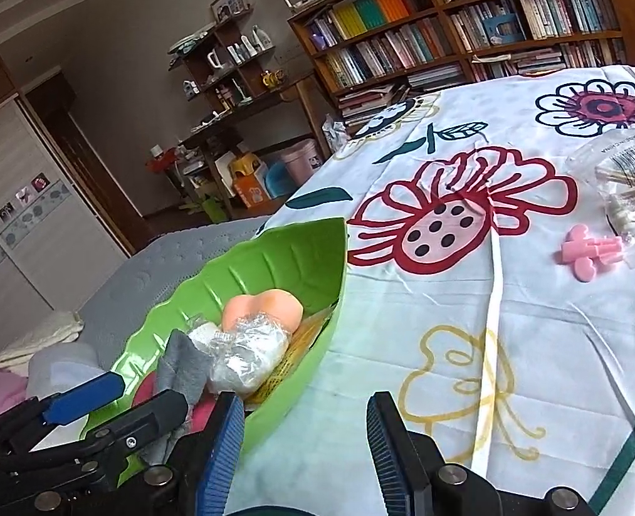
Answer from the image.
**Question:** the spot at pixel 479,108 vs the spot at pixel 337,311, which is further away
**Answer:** The spot at pixel 479,108.

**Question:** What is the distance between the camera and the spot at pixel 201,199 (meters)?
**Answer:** 3.14 m.

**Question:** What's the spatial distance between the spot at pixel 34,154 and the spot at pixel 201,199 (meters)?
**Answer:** 1.56 m.

